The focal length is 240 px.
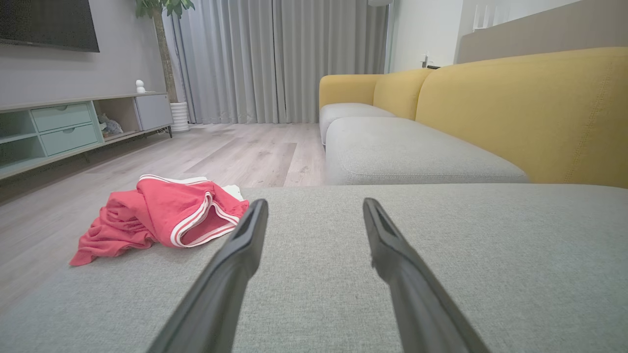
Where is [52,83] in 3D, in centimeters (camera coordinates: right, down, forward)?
(-198.1, -79.1, 169.6)

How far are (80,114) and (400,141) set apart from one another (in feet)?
6.972

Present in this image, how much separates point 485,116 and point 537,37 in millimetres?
523

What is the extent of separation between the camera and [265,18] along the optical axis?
3.204 meters

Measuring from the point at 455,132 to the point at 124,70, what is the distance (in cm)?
305.3

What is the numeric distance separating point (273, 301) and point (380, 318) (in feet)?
0.314

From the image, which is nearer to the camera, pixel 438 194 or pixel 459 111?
pixel 438 194

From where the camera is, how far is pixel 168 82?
113.22 inches

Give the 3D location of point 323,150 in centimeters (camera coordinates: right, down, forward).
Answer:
(8.5, -33.7, 218.4)

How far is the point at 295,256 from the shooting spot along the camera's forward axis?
0.895ft

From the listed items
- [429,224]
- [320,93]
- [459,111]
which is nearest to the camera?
[429,224]

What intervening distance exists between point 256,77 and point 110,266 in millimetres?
3680

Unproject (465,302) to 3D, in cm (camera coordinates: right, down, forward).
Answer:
(13.7, 10.4, 21.2)

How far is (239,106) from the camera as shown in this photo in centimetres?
362.7

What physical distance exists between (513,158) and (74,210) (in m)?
1.932

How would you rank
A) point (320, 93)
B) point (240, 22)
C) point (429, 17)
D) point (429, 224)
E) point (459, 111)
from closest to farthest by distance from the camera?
1. point (429, 224)
2. point (459, 111)
3. point (429, 17)
4. point (320, 93)
5. point (240, 22)

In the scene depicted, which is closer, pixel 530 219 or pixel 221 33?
pixel 530 219

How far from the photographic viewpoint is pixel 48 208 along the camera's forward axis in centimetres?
117.6

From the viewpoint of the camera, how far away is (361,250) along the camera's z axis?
0.914 ft

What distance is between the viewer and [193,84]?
350.1 centimetres

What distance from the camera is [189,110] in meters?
3.632

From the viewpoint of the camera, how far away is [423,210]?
359 millimetres

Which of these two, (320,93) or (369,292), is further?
(320,93)
